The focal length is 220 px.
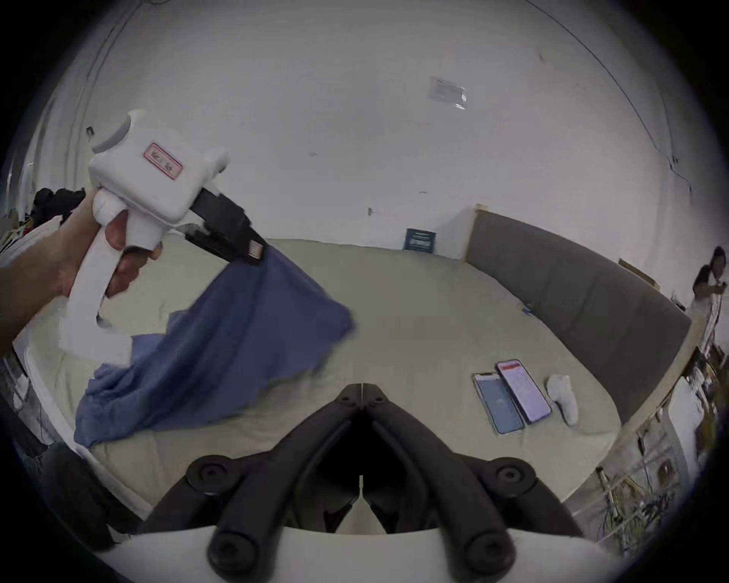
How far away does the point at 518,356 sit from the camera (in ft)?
1.401

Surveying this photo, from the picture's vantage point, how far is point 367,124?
0.894 metres

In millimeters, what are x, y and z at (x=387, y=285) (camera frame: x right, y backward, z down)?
(73, -704, -22)

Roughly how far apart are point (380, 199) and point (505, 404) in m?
1.065

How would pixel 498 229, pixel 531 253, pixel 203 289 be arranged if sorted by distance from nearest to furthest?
1. pixel 203 289
2. pixel 531 253
3. pixel 498 229

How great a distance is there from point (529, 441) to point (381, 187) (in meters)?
1.170

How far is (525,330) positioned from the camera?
51.1 centimetres

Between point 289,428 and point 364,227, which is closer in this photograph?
point 289,428

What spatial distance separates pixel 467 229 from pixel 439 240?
0.612ft

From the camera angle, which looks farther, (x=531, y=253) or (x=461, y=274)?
(x=461, y=274)

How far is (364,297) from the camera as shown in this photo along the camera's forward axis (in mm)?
614

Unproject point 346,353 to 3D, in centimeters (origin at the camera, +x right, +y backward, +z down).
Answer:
(-3.5, -40.6, 12.0)

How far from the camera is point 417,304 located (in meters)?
0.608

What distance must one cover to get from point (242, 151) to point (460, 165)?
3.993ft

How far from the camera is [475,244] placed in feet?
3.404

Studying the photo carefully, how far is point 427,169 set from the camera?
101.9 cm

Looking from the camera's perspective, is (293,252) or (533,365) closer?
(533,365)

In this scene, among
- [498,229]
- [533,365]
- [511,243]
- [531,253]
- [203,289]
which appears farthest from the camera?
[498,229]

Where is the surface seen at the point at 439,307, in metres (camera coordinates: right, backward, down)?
(0.218, -0.606, 0.046)

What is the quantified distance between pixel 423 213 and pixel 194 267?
1133 mm

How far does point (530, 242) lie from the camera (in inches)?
25.21

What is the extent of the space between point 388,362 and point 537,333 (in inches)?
18.57

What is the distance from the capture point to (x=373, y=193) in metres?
1.071
